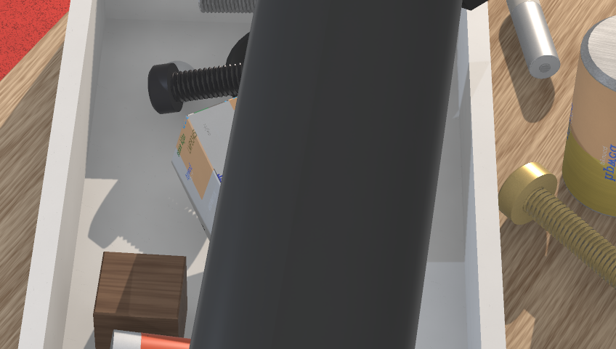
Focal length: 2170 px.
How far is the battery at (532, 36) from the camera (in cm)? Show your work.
Physical size ~ 2.0 cm
Endpoints: (519, 41), (549, 31)
Size in the image = sqrt((549 - 519)**2 + (41 - 31)**2) = 32 px
Depth = focal length * physical size / size in the image = 2170 * 2.0 / 32 = 135.6 cm
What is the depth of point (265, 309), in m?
0.568
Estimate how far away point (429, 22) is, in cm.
62.2
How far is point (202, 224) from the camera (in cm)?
129.0
